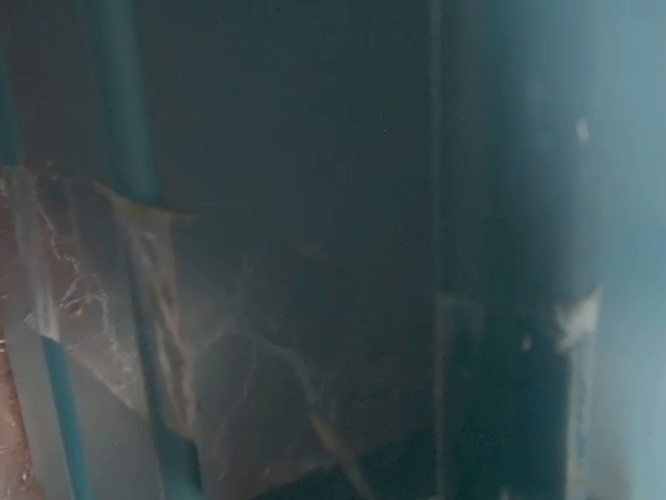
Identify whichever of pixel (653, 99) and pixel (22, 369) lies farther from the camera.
pixel (22, 369)
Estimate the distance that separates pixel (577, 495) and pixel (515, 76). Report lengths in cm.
5.0cm
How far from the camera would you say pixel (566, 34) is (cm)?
5.0cm
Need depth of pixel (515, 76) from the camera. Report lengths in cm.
5.1cm
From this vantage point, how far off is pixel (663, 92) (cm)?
6.5cm
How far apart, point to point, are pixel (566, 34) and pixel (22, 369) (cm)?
21.4cm
